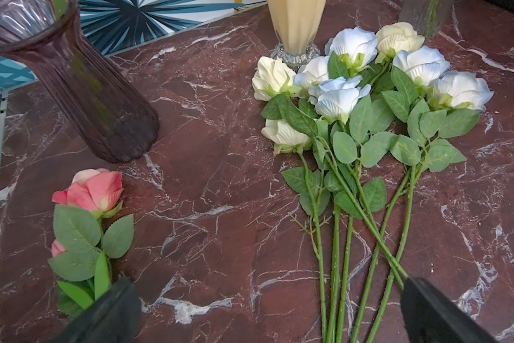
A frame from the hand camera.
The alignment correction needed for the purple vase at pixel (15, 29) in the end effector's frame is 263 mm to the left and 48 mm up.
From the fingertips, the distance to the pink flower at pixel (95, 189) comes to 334 mm.
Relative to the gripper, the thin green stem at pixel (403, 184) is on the right.
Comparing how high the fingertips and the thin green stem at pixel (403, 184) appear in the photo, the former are lower.
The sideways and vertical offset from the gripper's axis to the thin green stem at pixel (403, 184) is 181 mm to the right and 140 mm down.
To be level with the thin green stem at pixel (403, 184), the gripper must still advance 243 mm.
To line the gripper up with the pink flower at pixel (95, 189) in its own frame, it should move 218 mm to the left and 129 mm down.
